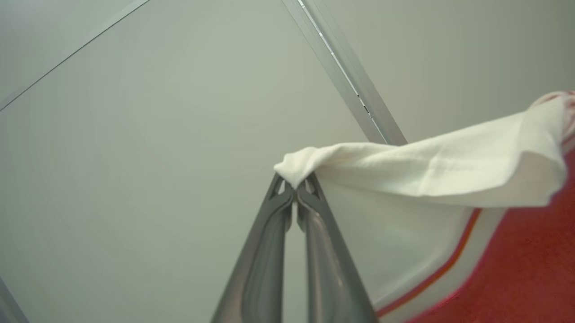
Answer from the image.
Query: Guess how far the spot at pixel (412, 35) is from the lens. No need to be exact.
Result: About 50 cm
Query: the depth at the spot at pixel (378, 183)? No need to be exact.
Result: About 11 cm
Query: What is the distance between the camera and the spot at pixel (477, 105)? No need to be exact.
Result: About 50 cm
Query: distance from camera to the spot at pixel (235, 192)? No need to be exact.
Result: About 51 cm
Query: how far the spot at pixel (378, 183) from the spot at pixel (235, 192)
No need to be exact.
Result: About 44 cm
Query: The spot at pixel (160, 117) is how far from the camera? No need to be exact.
Result: About 50 cm
Query: Is the spot at pixel (271, 21) more distant from the camera than 30 cm?
Result: Yes
Query: Give an estimate of the distance between the spot at pixel (271, 21) and the spot at pixel (192, 228). No need to be exact.
Result: About 51 cm
